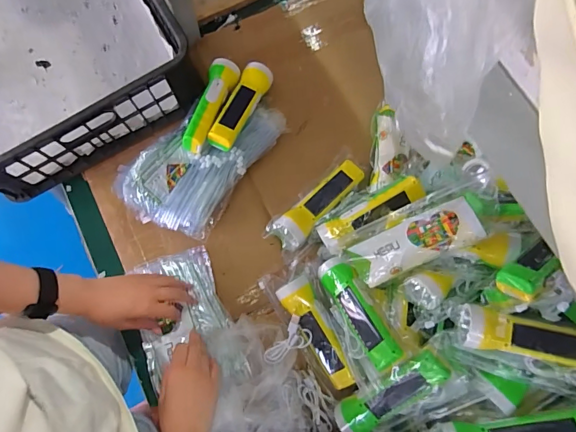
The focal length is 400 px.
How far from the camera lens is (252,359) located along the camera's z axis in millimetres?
598

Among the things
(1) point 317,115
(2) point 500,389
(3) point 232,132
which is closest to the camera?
(2) point 500,389

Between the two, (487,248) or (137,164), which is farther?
(137,164)

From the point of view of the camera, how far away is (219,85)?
2.196 ft

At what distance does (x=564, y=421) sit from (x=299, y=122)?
562 millimetres

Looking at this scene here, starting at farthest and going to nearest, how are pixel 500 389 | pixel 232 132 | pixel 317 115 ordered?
pixel 317 115 → pixel 232 132 → pixel 500 389

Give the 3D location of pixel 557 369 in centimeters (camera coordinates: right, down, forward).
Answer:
(31.8, 18.2, 49.9)

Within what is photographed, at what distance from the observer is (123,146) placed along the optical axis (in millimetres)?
690

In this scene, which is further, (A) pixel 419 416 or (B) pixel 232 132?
(B) pixel 232 132

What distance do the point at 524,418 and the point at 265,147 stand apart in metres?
0.509

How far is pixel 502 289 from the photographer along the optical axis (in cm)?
51.0

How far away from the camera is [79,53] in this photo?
0.753 m

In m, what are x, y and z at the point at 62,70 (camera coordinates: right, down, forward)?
(-0.436, -0.281, 0.736)

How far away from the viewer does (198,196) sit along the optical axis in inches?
25.30

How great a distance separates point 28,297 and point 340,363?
1.377 ft

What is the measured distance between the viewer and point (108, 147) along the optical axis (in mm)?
681

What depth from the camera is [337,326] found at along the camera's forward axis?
597 mm

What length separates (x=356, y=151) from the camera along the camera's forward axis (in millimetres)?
699

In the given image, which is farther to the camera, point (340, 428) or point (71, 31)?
point (71, 31)

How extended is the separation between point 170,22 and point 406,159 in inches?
17.10

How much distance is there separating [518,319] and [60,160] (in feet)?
2.315

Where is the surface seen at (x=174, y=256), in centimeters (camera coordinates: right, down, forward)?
(-18.8, 6.7, 64.6)

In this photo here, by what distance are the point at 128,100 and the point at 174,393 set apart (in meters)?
0.440
